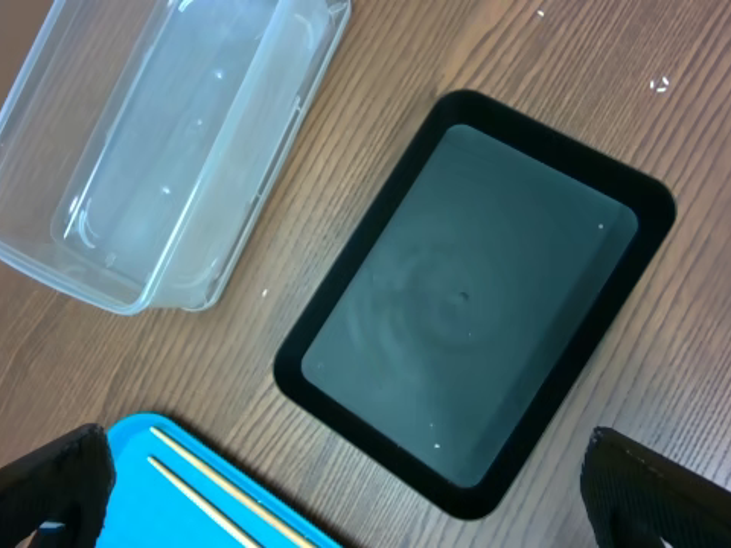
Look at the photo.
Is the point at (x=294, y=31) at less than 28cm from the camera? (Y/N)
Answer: N.
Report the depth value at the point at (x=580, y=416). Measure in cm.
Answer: 36.7cm.
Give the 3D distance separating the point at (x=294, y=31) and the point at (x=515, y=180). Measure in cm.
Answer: 21.4cm.
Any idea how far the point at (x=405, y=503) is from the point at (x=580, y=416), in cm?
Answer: 14.6cm.
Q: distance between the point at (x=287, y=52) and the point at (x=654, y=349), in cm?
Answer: 36.0cm.
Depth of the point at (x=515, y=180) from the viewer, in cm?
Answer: 39.6cm.
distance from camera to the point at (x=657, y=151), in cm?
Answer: 38.3cm.
